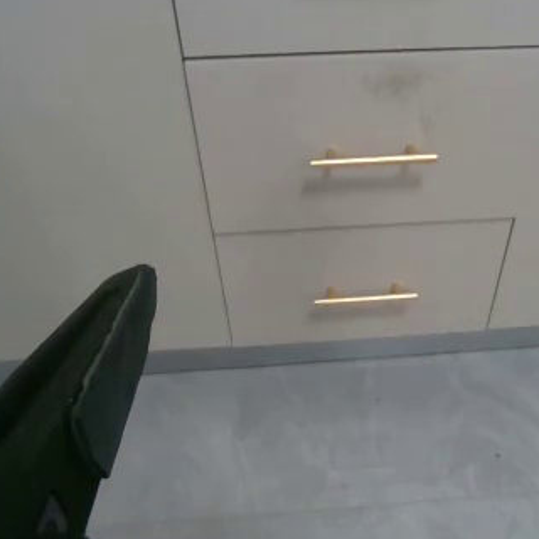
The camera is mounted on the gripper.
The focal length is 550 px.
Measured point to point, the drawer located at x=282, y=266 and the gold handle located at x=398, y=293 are 17.1 cm apart.
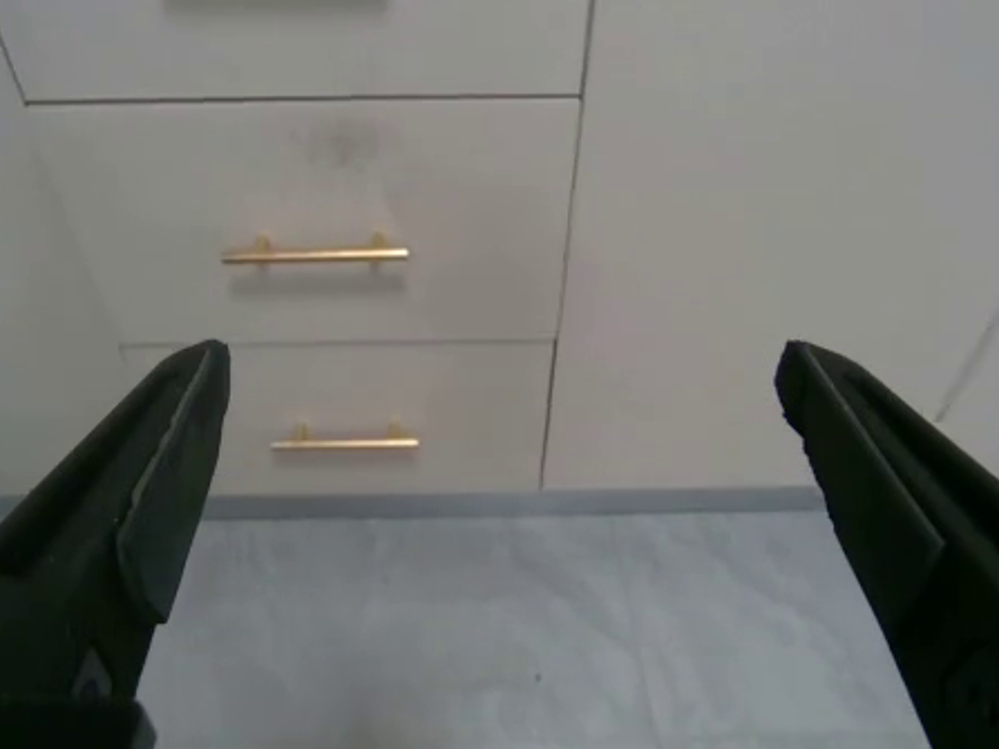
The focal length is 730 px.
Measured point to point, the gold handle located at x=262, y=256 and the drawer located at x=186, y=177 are 7.8 cm apart.
